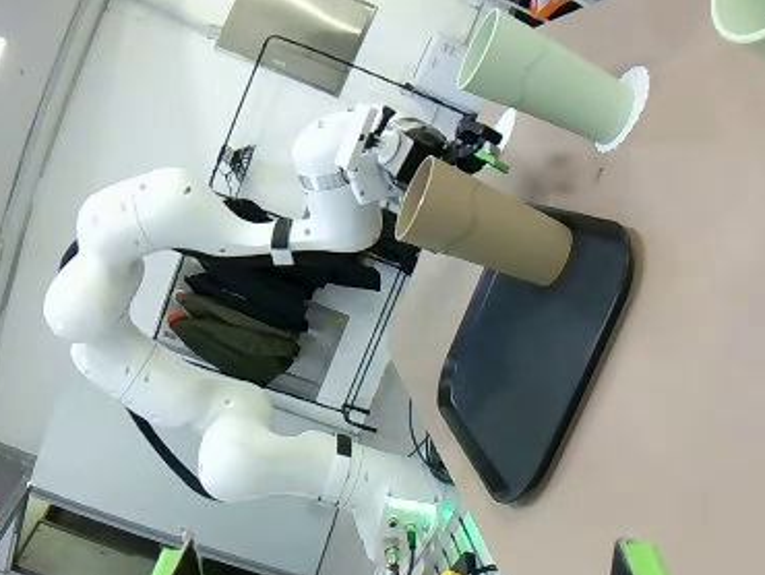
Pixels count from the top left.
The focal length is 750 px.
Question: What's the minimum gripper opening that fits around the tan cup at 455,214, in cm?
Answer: 7.1 cm

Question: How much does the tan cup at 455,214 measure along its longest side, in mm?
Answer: 163 mm

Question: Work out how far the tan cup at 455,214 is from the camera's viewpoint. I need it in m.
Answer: 0.655 m

